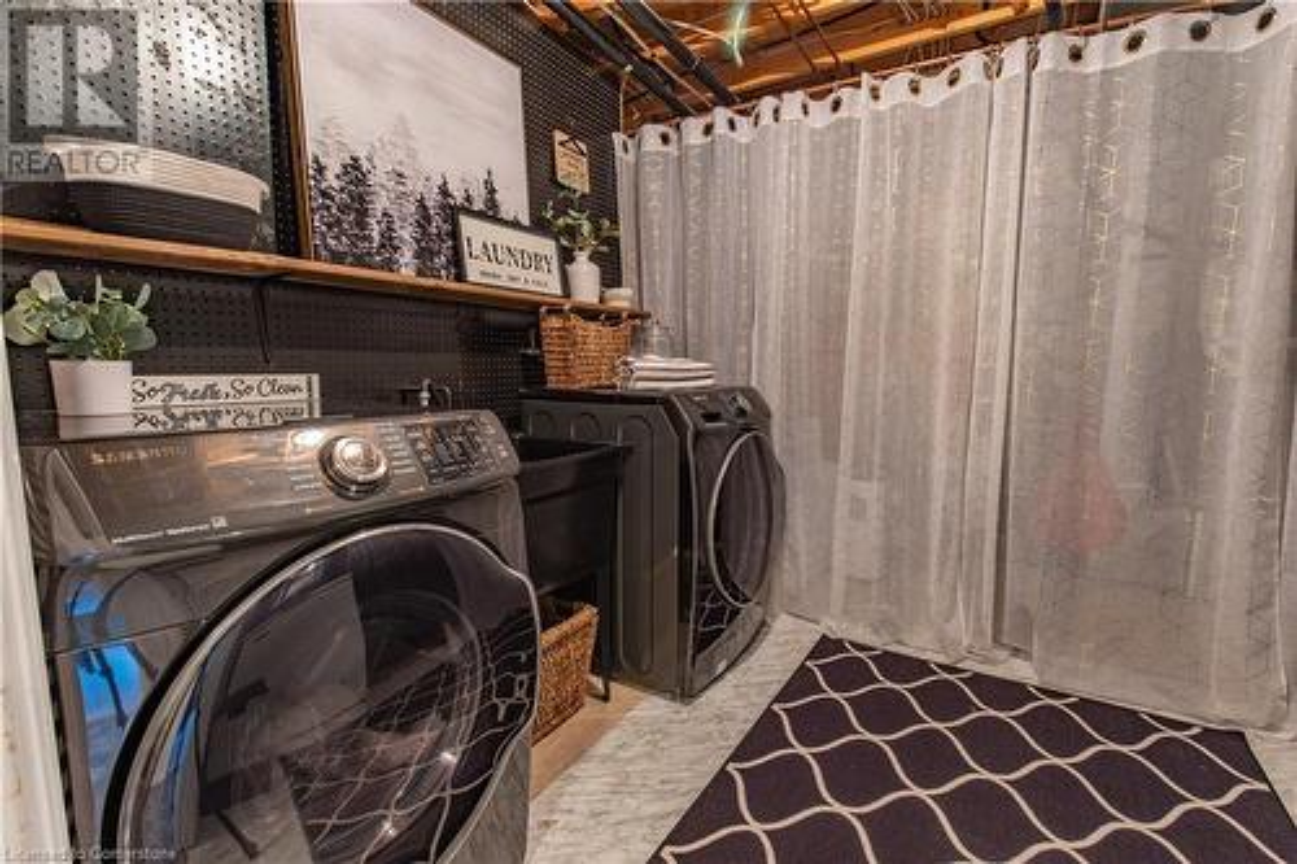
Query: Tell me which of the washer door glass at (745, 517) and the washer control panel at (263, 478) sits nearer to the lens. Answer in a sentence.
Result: Comparing the washer door glass at (745, 517) with the washer control panel at (263, 478), the nearer to the camera is the washer control panel.
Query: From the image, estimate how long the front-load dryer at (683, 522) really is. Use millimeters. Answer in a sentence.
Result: The longest side of the front-load dryer at (683, 522) is approximately 830mm.
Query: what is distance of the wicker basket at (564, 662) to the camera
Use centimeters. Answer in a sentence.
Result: The wicker basket at (564, 662) appears at a camera distance of 183.1cm.
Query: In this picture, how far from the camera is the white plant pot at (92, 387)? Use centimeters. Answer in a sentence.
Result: The distance from the camera to the white plant pot at (92, 387) is 124.7cm.
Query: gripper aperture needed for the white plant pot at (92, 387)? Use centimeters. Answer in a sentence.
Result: A grasp on the white plant pot at (92, 387) requires a jaw opening of about 9.6cm.
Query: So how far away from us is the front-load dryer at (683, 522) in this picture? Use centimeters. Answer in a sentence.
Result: In camera coordinates, the front-load dryer at (683, 522) has a depth of 190.7cm.
